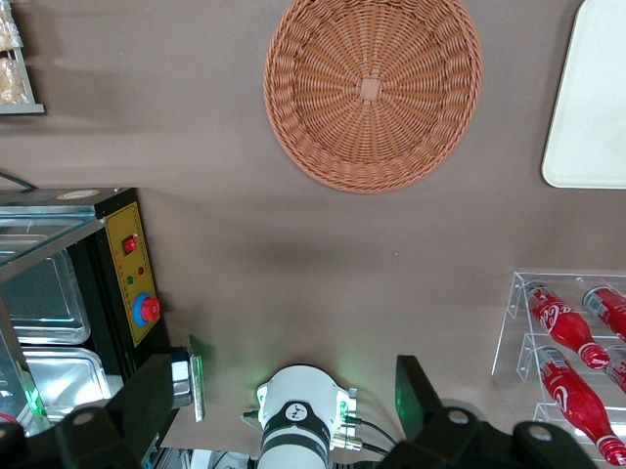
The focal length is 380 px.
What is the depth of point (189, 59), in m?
0.569
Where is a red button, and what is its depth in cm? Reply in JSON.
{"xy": [151, 307], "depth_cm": 65.4}
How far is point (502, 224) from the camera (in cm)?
62.0
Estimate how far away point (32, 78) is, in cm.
59.8
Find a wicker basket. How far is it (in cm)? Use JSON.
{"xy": [373, 80], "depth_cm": 55.0}
